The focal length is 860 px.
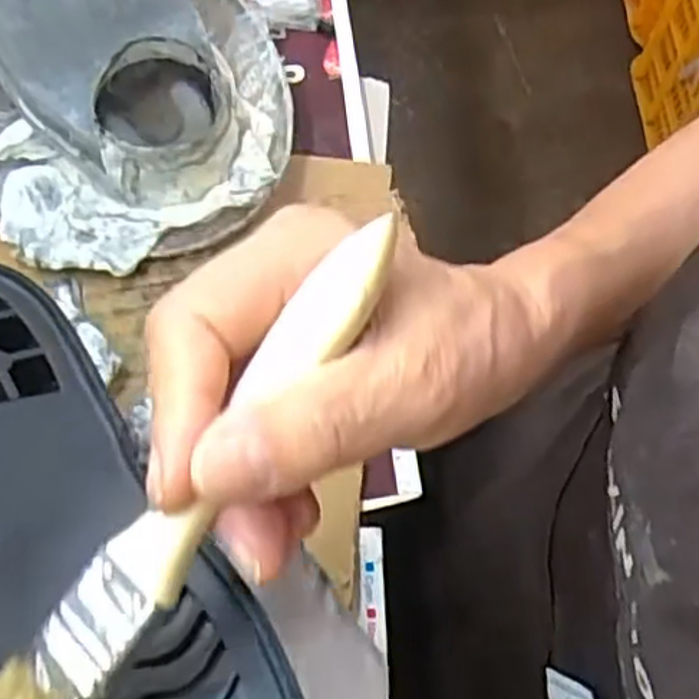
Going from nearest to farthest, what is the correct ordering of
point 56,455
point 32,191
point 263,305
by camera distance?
1. point 263,305
2. point 56,455
3. point 32,191

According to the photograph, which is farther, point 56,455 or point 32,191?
point 32,191

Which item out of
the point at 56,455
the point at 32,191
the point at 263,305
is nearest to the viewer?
the point at 263,305

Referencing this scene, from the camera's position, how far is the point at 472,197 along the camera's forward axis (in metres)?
1.430

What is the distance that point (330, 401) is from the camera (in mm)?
189

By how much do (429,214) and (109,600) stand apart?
1.253m

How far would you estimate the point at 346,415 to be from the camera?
189mm

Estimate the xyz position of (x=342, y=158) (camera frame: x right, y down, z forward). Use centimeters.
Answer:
(-0.4, -11.4, 49.8)

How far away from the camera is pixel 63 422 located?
0.848 ft

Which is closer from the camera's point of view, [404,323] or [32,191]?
[404,323]

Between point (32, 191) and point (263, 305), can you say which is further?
point (32, 191)

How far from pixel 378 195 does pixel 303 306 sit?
28.7 cm

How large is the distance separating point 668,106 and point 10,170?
120.1 cm

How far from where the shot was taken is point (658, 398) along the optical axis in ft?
0.793

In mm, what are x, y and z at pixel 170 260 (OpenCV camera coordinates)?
(-93, -48, 449)

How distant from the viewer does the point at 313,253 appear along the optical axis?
0.209 m

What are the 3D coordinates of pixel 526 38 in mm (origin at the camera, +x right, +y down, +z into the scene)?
(327, -576, 1510)

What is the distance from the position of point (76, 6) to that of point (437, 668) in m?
0.360

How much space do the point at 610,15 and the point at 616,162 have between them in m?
0.331

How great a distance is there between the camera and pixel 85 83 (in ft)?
1.441

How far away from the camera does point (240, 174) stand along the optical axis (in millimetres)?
457

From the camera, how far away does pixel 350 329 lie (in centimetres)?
19.9

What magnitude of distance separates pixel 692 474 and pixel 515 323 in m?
0.057
